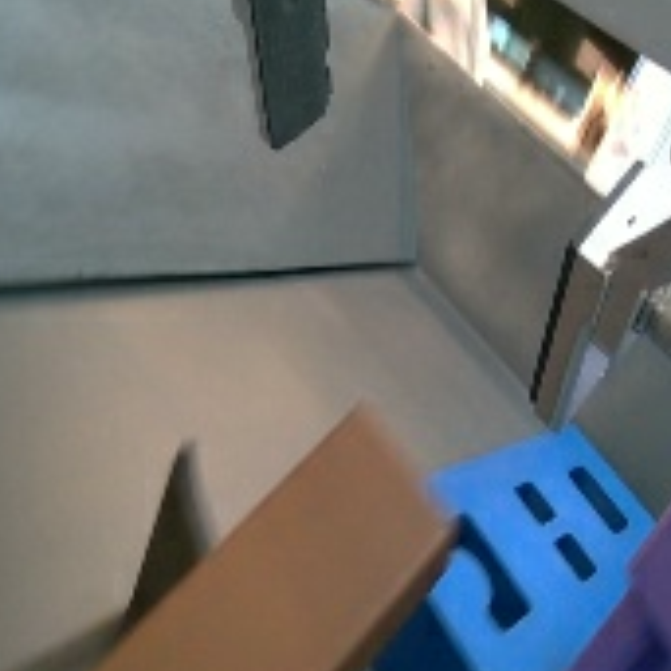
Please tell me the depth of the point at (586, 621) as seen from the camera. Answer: approximately 0.308 metres
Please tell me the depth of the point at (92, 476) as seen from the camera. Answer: approximately 0.298 metres
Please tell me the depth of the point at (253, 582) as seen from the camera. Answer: approximately 0.187 metres
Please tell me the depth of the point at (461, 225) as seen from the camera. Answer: approximately 0.622 metres
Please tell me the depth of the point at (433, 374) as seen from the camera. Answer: approximately 0.516 metres
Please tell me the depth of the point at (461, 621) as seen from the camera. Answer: approximately 0.269 metres
